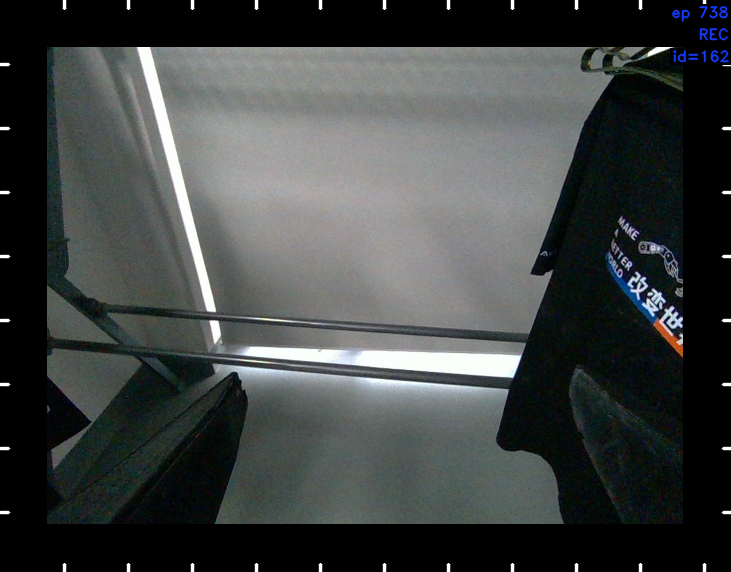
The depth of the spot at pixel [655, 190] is 0.485 meters.
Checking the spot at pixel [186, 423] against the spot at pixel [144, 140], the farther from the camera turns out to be the spot at pixel [144, 140].
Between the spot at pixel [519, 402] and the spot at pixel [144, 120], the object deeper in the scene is the spot at pixel [144, 120].
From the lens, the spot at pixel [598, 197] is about 0.581 meters away.
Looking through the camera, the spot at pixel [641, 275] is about 0.515 meters away.
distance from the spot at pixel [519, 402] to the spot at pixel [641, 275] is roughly 0.328 meters
